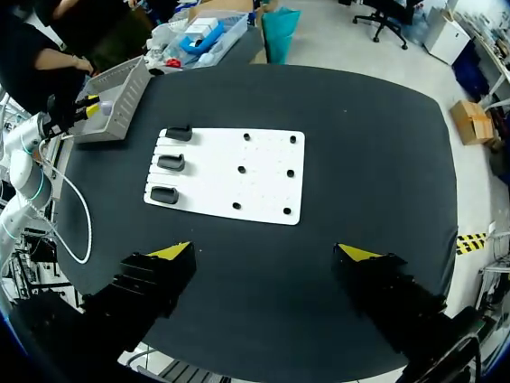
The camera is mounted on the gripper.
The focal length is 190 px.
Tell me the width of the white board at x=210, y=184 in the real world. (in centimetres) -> 15.6 cm
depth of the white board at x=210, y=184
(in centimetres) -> 31.9 cm
